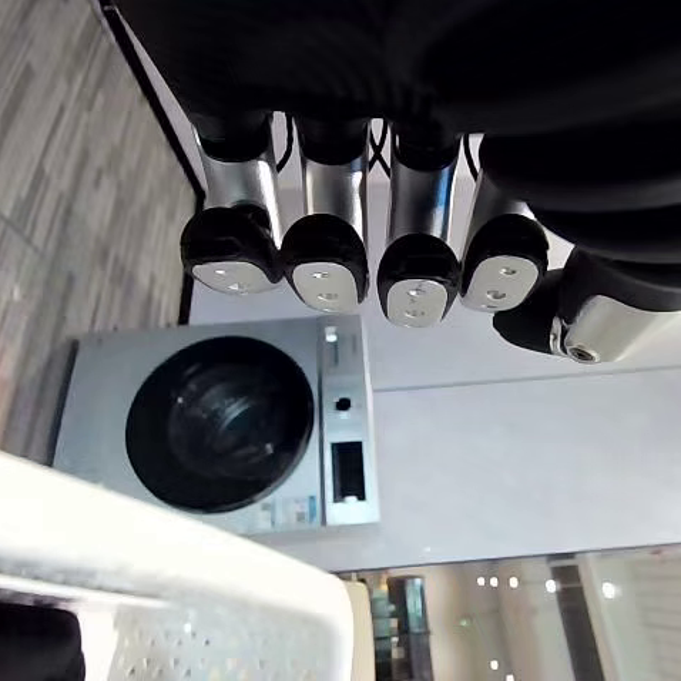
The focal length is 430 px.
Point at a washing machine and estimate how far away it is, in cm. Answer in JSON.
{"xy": [237, 425], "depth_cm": 105.3}
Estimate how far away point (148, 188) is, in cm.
164.3
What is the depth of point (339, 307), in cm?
11.8
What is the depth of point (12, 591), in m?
0.157
